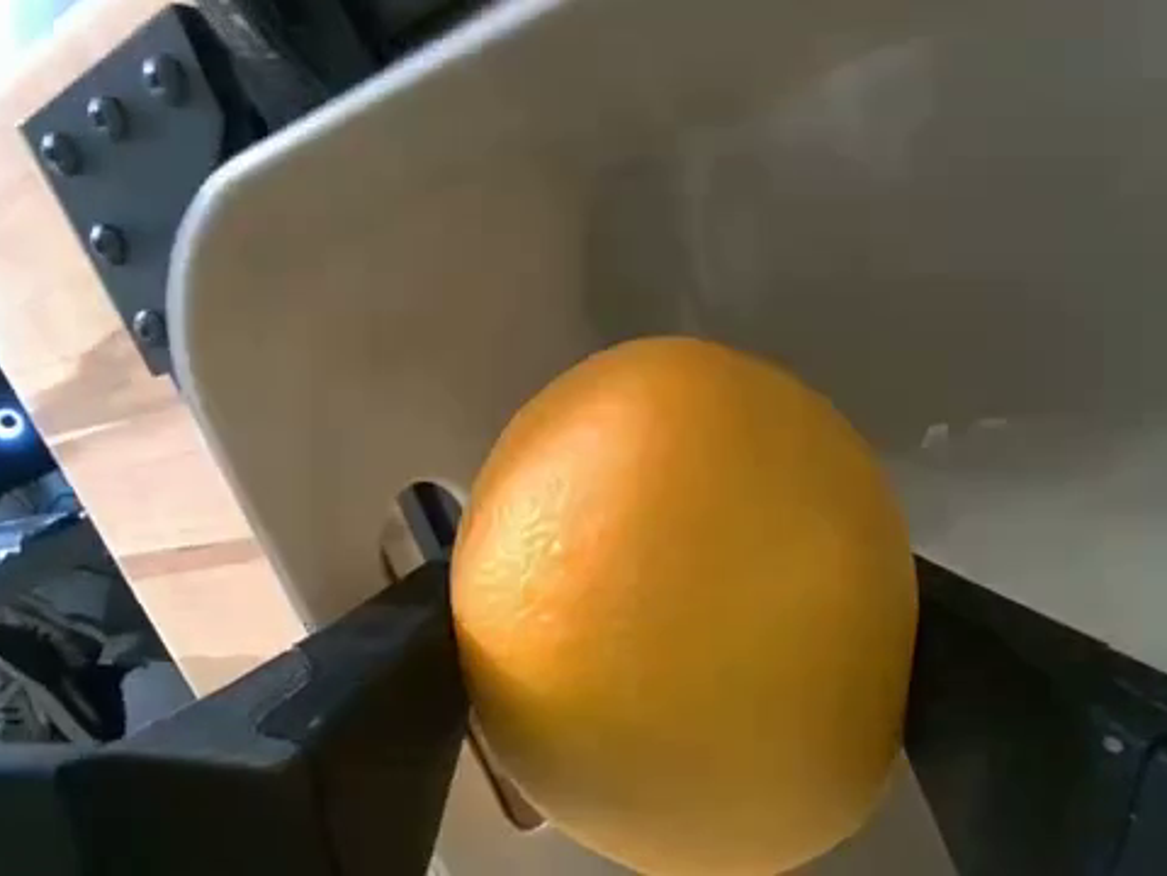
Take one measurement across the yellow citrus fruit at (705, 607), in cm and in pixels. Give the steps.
Real size ≈ 5.1 cm
Edge pixels: (453, 607), (915, 607)
Size in pixels = 915 - 453 = 462 px
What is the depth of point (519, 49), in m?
0.06
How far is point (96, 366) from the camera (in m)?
0.24
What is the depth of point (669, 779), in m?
0.08
